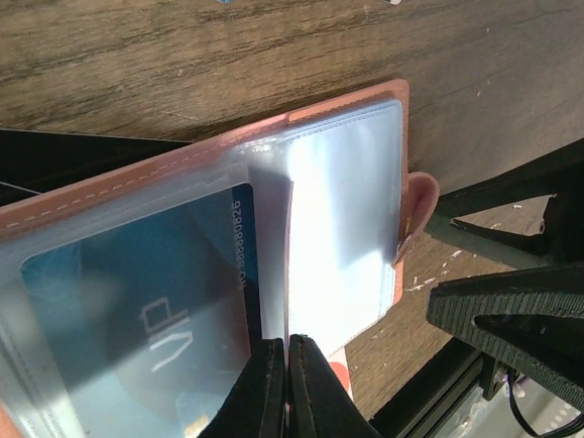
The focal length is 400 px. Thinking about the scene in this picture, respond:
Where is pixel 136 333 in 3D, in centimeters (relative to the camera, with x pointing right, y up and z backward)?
(-3.8, -2.8, -9.5)

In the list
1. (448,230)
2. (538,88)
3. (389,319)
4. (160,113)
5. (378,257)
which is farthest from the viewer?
(538,88)

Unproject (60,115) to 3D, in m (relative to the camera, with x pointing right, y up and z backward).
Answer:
(-0.048, 0.022, -0.081)

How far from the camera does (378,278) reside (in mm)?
169

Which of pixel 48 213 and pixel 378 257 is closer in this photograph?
pixel 48 213

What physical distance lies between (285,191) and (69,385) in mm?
73

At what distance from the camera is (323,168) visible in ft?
0.413

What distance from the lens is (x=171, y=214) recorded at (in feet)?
0.300

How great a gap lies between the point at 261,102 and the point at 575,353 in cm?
13.4

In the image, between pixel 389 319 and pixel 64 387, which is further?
pixel 389 319

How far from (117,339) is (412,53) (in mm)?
136

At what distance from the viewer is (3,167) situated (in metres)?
0.077

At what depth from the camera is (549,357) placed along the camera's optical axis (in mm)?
131

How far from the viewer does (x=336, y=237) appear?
0.141 metres

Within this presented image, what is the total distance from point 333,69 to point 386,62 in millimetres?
27

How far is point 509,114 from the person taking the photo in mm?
217

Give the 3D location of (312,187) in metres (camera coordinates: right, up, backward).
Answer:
(0.006, 0.010, -0.126)

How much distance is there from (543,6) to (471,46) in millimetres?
67

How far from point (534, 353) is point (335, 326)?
2.73 inches

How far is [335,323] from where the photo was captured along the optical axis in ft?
0.524

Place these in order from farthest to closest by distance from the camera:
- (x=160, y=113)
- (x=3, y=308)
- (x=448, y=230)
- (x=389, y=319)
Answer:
(x=389, y=319), (x=448, y=230), (x=160, y=113), (x=3, y=308)

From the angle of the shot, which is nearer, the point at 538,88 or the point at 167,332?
the point at 167,332

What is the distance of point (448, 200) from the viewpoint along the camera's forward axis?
0.177 meters
